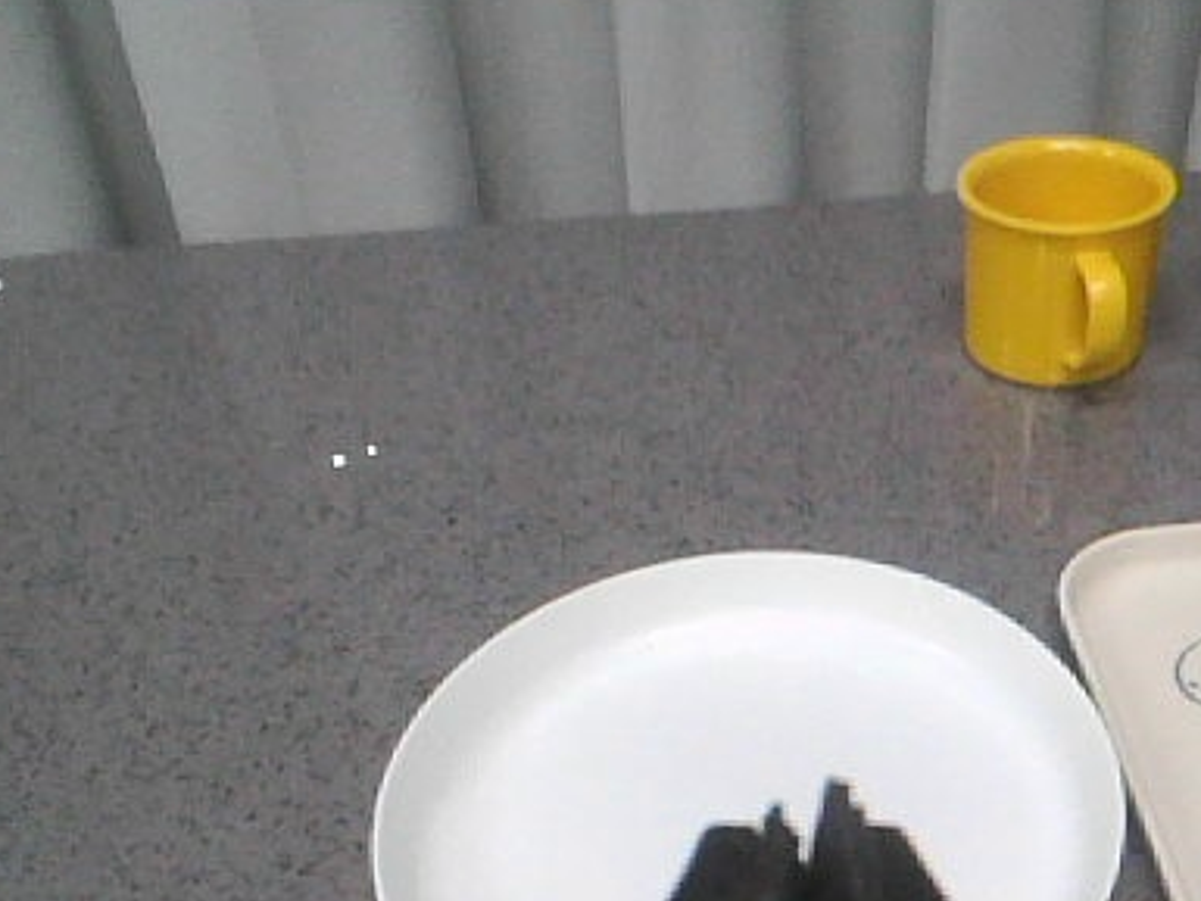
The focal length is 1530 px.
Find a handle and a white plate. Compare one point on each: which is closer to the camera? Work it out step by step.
Handle: pixel (1102, 279), depth ≈ 51.0 cm
White plate: pixel (672, 699), depth ≈ 43.6 cm
Depths: 43.6 < 51.0
Closer: white plate
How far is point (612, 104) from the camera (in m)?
0.669
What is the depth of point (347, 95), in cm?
64.4
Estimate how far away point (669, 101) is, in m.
0.662
